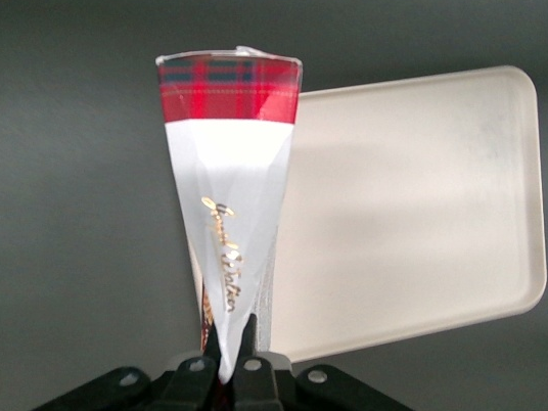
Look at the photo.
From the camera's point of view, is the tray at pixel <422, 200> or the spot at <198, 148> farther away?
the tray at pixel <422, 200>
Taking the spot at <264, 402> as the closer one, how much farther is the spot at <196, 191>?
around 28 mm
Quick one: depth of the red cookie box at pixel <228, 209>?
around 122 mm
